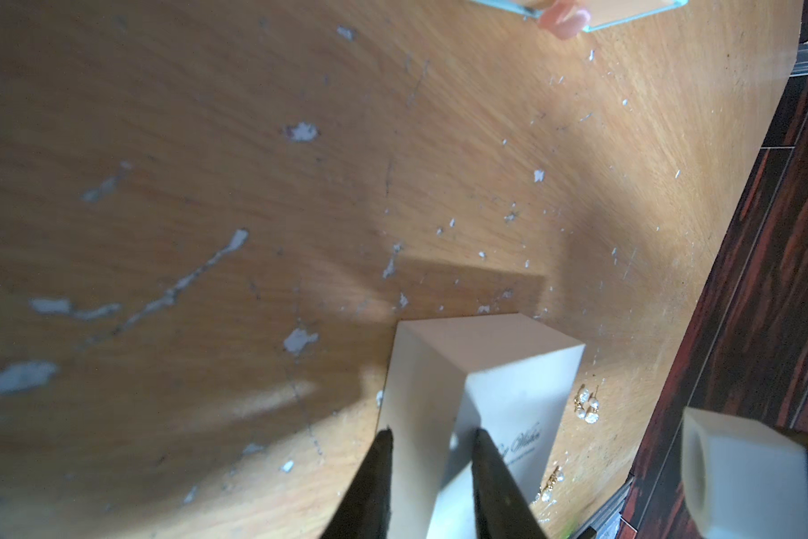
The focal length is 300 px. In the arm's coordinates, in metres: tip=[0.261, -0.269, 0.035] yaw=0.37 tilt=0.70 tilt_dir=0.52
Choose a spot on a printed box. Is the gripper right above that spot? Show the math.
Printed box: pixel (511, 392)
Going straight down, the gripper lands at: (422, 441)
Error right in the picture ≈ 0.027 m
Error up in the picture ≈ 0.011 m
Picture right, in the arm's axes = (cos(yaw), sin(yaw)) = (cos(0.37), sin(0.37)) = (0.932, 0.362)
Picture up, in the arm's axes = (-sin(yaw), cos(yaw)) = (-0.362, 0.932)
Move = error right × picture right + error up × picture up = 0.027 × (0.932, 0.362) + 0.011 × (-0.362, 0.932) = (0.021, 0.020) m
New position = tip + move = (0.261, -0.269) + (0.021, 0.020) = (0.282, -0.249) m
Distance to move = √(0.021² + 0.020²) = 0.029 m
Lined up (within 0.02 m)? 0.029 ≥ 0.02, so no
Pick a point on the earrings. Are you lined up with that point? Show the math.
Earrings: pixel (588, 405)
Going straight down, the gripper lands at: (422, 441)
Error right in the picture ≈ 0.216 m
Error up in the picture ≈ -0.134 m, after correcting for the viewing angle (in raw pixels, the point is above the landing spot)
Picture right, in the arm's axes = (cos(yaw), sin(yaw)) = (cos(0.37), sin(0.37)) = (0.932, 0.362)
Picture up, in the arm's axes = (-sin(yaw), cos(yaw)) = (-0.362, 0.932)
Move = error right × picture right + error up × picture up = 0.216 × (0.932, 0.362) + (-0.134) × (-0.362, 0.932) = (0.250, -0.047) m
New position = tip + move = (0.261, -0.269) + (0.250, -0.047) = (0.511, -0.316) m
Distance to move = √(0.250² + (-0.047)²) = 0.254 m
Lined up (within 0.02 m)? 0.254 ≥ 0.02, so no
